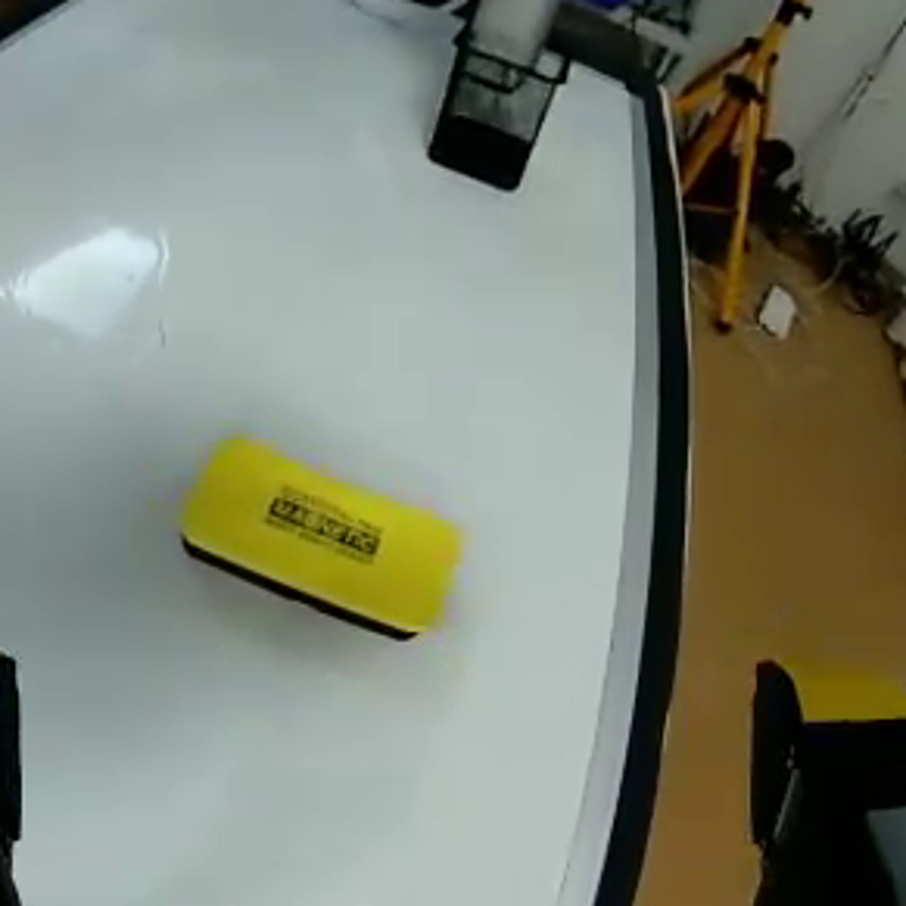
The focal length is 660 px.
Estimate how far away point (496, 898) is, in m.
0.202
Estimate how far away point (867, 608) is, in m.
1.257
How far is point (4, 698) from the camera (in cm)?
7.5
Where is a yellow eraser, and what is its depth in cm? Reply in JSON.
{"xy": [331, 543], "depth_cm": 25.6}
